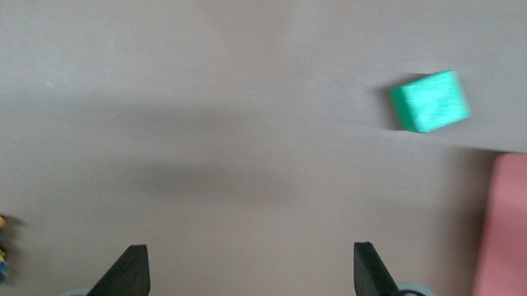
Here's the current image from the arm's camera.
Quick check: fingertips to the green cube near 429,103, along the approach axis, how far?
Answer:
Looks like 0.177 metres.
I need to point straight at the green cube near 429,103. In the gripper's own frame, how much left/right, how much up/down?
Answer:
It's 0.162 metres right and 0.058 metres up.
